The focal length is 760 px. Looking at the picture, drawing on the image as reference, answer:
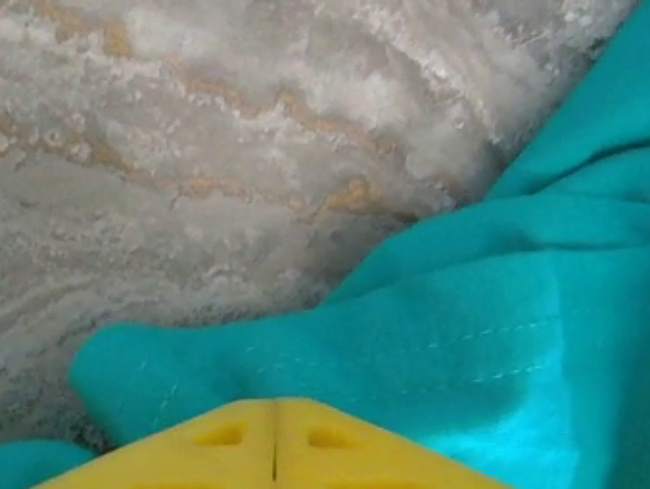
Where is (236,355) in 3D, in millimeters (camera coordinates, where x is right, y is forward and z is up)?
(-14, 119, -17)

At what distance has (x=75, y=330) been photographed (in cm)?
12.4

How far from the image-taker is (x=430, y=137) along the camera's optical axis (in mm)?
143

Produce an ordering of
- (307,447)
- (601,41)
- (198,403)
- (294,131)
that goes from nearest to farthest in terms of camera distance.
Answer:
(307,447)
(198,403)
(294,131)
(601,41)

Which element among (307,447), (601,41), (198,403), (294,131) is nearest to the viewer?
(307,447)

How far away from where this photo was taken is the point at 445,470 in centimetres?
7.6

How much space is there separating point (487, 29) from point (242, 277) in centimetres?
6.7

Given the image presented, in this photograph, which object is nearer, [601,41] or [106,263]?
[106,263]

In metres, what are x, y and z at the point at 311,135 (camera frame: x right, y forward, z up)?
(-0.003, 0.135, 0.020)

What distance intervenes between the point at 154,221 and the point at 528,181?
7.0cm

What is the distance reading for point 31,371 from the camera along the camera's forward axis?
0.123 meters

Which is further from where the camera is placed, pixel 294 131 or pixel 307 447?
pixel 294 131

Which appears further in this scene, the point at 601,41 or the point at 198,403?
the point at 601,41

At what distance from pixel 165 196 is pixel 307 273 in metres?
0.029

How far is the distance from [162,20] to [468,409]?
0.079 m

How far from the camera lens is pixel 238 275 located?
0.437 feet

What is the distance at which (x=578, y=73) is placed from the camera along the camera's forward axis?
153 millimetres

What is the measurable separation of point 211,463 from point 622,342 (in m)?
0.081

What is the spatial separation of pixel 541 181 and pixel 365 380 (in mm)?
54

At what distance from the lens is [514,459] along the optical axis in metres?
0.122

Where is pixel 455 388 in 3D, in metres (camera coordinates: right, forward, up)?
(0.019, 0.119, -0.021)

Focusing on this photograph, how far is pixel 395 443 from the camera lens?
0.081 m

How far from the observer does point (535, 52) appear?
0.489ft
